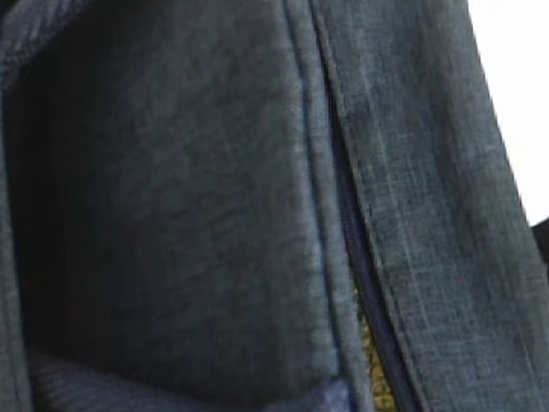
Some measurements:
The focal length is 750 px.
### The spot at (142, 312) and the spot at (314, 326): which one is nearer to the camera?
The spot at (314, 326)

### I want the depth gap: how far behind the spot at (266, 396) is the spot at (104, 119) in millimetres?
24 millimetres

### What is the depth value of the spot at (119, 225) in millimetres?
142 millimetres

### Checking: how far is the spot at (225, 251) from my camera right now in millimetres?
127 millimetres

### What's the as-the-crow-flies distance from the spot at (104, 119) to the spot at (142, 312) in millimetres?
38 millimetres

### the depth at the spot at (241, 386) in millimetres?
126 millimetres

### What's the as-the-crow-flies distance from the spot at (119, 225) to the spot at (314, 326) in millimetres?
47 millimetres

